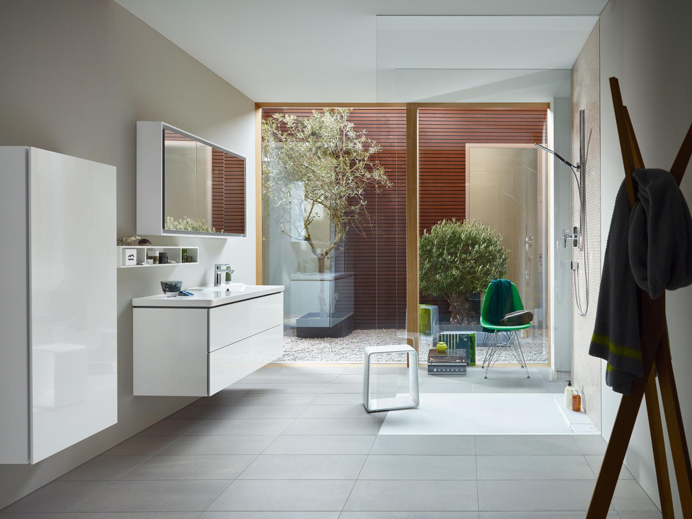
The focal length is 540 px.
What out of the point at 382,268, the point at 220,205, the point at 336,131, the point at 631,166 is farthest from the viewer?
the point at 336,131

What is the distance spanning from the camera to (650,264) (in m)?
1.77

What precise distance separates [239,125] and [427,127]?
248 cm

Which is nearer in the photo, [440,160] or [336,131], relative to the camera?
[440,160]

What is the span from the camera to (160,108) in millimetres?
3821

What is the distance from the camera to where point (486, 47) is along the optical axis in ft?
11.6

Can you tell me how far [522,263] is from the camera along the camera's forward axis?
320 centimetres

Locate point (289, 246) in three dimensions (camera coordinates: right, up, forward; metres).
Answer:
(-0.58, 0.13, 5.61)

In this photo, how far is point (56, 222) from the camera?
2.36 metres

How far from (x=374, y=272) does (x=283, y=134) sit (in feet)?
5.65

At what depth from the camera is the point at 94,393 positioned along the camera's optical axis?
2.62 metres

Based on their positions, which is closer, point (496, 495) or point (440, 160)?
point (496, 495)

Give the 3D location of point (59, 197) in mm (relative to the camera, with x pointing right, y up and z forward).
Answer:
(-1255, 273, 2378)

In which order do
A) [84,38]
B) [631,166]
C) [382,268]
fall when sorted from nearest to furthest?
[631,166]
[84,38]
[382,268]

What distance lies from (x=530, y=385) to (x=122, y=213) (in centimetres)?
270

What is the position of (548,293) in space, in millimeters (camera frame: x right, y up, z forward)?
(1202, -200, 3232)

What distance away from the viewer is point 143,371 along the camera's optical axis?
3422mm

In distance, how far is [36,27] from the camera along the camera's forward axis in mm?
2653

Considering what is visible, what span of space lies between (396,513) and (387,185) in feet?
8.74

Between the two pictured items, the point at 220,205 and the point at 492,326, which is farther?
the point at 220,205

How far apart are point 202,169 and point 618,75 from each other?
2853 mm

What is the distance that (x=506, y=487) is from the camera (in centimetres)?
264

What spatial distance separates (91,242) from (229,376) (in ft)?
4.95
